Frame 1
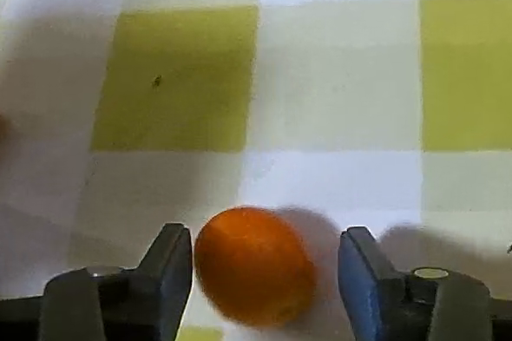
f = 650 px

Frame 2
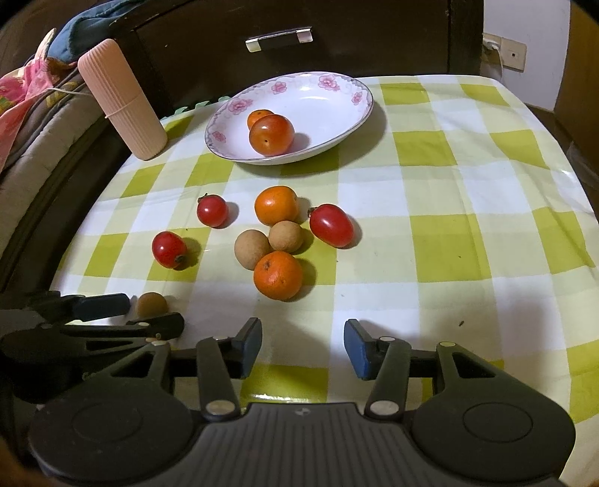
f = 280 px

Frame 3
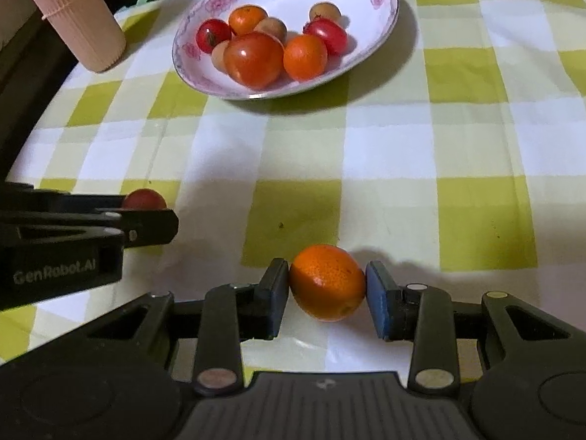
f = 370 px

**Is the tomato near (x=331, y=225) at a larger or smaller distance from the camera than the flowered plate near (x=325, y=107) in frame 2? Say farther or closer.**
closer

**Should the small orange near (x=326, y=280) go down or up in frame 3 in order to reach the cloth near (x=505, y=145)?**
up

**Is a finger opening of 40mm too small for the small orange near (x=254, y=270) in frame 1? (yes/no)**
No.

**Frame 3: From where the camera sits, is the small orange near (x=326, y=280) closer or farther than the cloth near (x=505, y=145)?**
closer

